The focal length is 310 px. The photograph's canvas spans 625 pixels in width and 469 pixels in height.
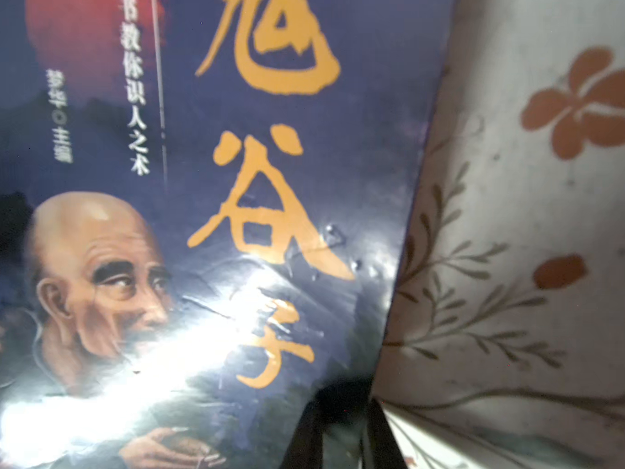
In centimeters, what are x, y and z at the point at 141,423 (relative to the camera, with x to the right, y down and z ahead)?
(-5.5, 5.8, 10.7)

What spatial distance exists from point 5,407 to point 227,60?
0.135 m

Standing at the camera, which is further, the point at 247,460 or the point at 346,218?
the point at 247,460

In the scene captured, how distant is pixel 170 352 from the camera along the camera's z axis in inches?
3.79

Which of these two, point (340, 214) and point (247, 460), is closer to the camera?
point (340, 214)

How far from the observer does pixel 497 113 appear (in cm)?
5.7

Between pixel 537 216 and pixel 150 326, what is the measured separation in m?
0.103

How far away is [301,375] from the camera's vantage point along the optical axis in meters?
0.087

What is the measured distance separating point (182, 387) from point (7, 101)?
8.3 centimetres

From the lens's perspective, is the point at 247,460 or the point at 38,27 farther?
the point at 247,460

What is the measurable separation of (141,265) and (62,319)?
3.4 centimetres

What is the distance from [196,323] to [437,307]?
6.7 cm

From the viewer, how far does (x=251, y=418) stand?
0.317 feet

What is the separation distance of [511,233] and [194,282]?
0.260 ft

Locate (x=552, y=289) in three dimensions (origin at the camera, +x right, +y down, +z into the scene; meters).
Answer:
(0.051, 0.011, 0.059)

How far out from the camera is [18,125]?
87 millimetres

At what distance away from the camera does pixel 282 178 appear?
7.1 centimetres

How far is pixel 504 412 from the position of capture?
0.072 m

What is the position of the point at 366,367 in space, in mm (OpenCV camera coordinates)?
(15, 33, 80)

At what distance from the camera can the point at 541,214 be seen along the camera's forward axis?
5.7cm

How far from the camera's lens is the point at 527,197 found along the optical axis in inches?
2.27
